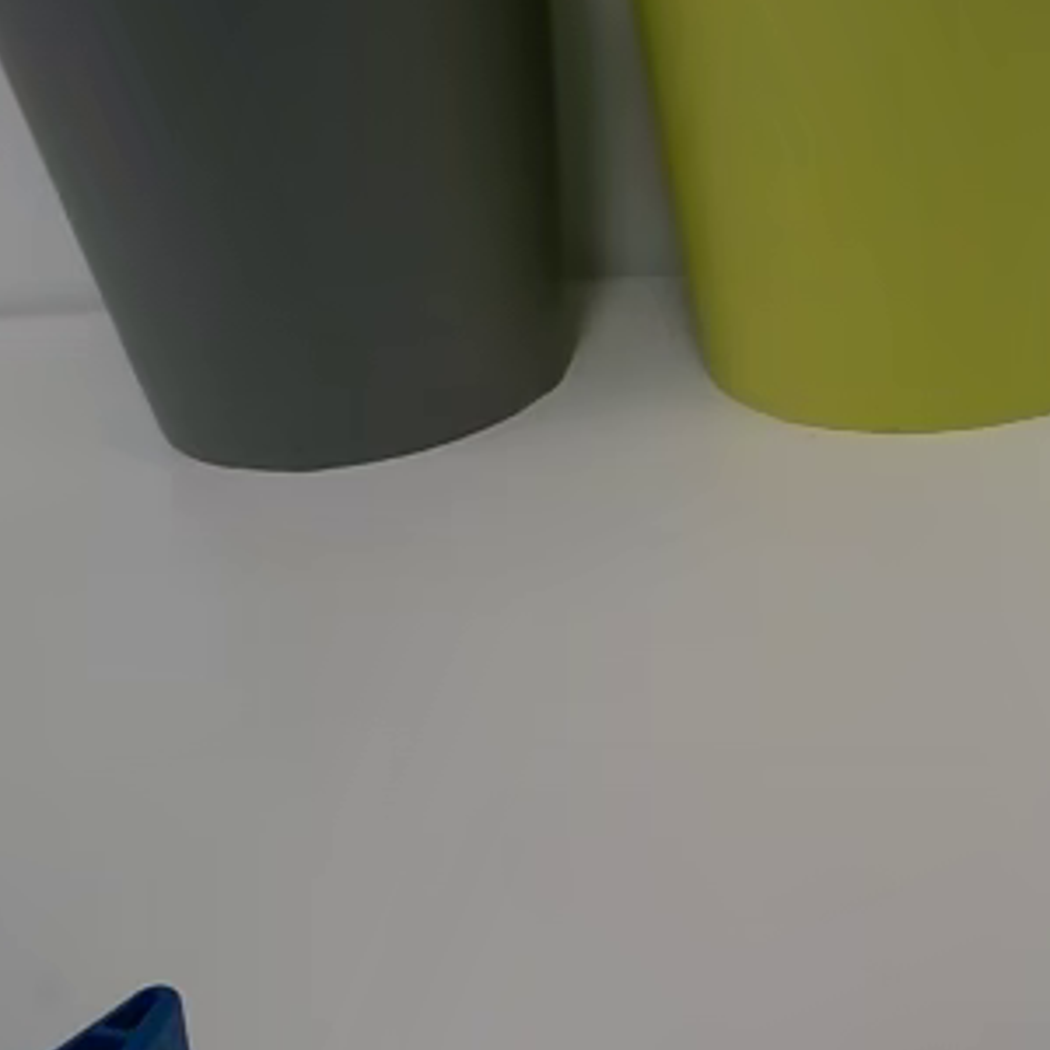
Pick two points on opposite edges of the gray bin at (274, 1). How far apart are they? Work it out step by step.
Real size ~ 16.4 cm
Edge pixels: (9, 73), (546, 37)
Apparent size = sqrt((546 - 9)**2 + (73 - 37)**2) = 538 px
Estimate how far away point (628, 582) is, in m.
0.383
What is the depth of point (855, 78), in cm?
38.1
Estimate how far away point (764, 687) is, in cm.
33.6
